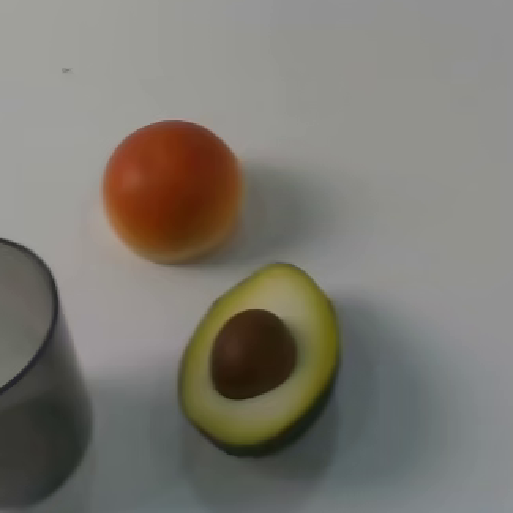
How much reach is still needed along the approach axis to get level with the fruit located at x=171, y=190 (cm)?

27.9cm

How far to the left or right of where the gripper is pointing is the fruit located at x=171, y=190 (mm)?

left 41mm

